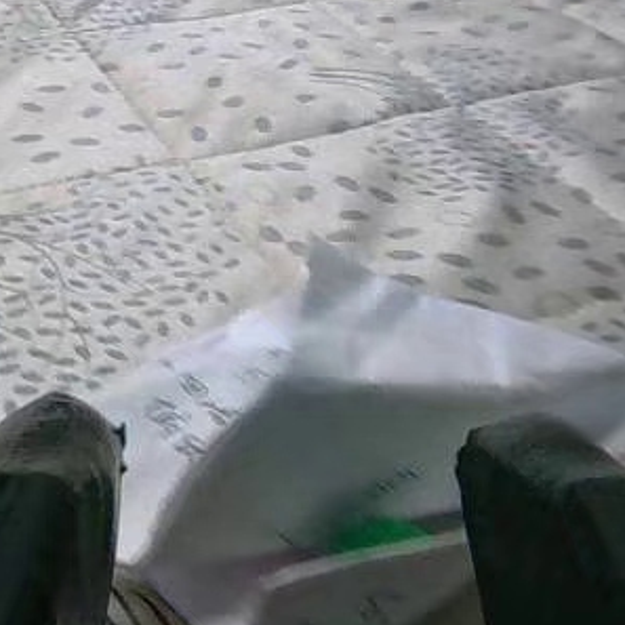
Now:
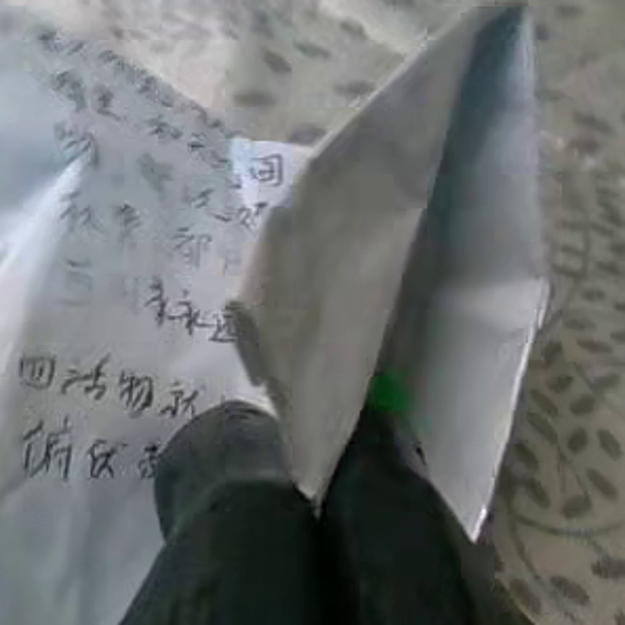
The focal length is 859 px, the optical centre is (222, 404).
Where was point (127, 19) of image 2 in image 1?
[402, 167]
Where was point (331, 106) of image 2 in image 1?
[551, 253]
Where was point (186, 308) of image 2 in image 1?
hidden
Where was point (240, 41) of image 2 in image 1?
[488, 193]
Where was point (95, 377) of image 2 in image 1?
hidden
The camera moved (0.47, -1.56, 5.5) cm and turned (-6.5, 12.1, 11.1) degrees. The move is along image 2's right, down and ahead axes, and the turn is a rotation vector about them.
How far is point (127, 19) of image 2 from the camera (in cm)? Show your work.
Same point in image 1: (402, 167)
Lens distortion: small
With the camera's turn undone = (402, 167) rotated by (6.5, -12.1, -11.1) degrees = (163, 50)
Disparity in x = 163 − 127 = 36 px
Pixels from centre = 163 − 222 = -59 px
Depth = (focal length × move right − pixels from centre × move ahead) ÷ disparity = (859 × 0.47 − (-59) × 5.5) ÷ 36 = (403.73 − (-324.5)) ÷ 36 = 728.23 ÷ 36 = 20.2 cm
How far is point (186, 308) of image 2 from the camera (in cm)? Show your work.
Same point in image 1: hidden, so can't triangulate
Depth ≈ 11.0 cm
